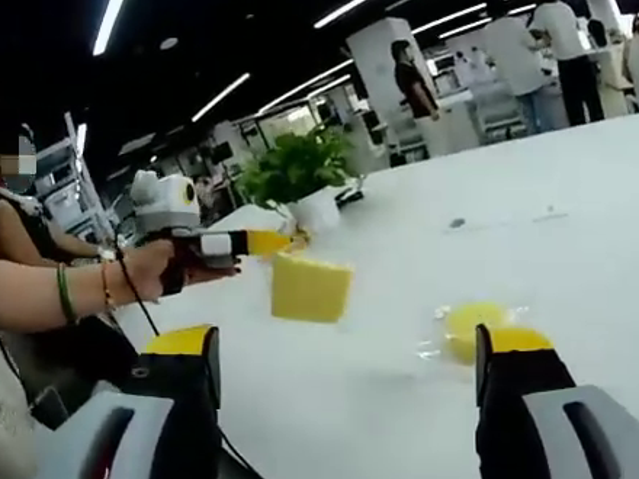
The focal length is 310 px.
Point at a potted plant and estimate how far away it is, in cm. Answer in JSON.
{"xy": [294, 174], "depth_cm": 81.9}
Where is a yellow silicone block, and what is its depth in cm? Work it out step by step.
Position in the image: (310, 288)
Endpoints: (273, 284), (348, 295)
Apparent span = sqrt((348 - 273)^2 + (295 - 284)^2) = 76 px
Physical span ≈ 8.1 cm
Depth = focal length * physical span / apparent span = 310 * 8.1 / 76 = 33.0 cm
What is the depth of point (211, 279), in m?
0.350
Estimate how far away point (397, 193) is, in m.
1.030
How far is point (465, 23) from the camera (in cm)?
510.1
